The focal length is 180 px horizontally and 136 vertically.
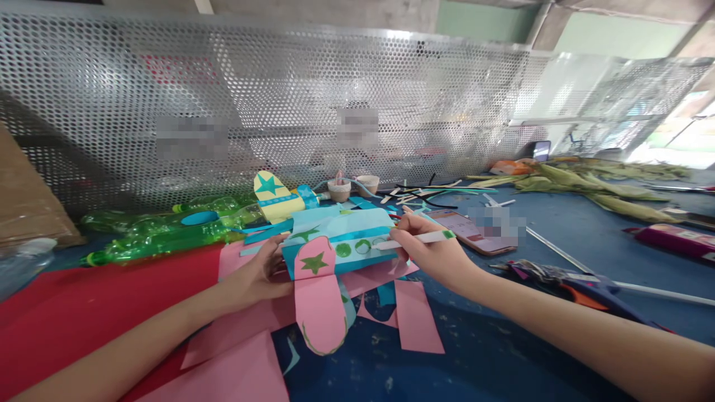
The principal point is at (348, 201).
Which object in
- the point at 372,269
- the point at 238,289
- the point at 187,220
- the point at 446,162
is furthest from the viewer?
the point at 446,162

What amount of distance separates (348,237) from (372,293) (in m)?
0.103

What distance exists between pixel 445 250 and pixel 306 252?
0.150 m

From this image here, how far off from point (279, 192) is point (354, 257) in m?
0.309

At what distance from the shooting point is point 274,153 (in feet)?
3.597

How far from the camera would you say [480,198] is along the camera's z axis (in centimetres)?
52.6

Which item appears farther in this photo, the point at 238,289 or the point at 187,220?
the point at 187,220

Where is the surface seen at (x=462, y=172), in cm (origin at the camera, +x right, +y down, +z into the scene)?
(45.5, -15.5, 70.1)

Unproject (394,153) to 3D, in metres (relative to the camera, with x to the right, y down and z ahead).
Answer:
(0.205, -0.276, 0.765)

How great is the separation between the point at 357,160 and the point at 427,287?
28.72 inches

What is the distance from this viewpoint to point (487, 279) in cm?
16.8

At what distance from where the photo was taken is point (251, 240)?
1.161 feet

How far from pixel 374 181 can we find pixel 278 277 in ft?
1.292

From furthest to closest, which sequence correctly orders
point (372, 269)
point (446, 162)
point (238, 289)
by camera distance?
point (446, 162)
point (372, 269)
point (238, 289)

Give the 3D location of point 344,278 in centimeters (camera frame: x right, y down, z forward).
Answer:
(-0.4, 15.0, 25.8)

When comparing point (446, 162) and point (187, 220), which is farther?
point (446, 162)

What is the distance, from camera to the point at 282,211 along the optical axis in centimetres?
42.8

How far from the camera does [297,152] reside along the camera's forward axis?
1.041m

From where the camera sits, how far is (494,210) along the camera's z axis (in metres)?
0.393

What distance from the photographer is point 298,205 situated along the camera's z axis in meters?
0.441

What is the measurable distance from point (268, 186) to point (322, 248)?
0.331 m

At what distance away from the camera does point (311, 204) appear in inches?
17.95

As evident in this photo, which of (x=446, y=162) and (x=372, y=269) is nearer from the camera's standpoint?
(x=372, y=269)
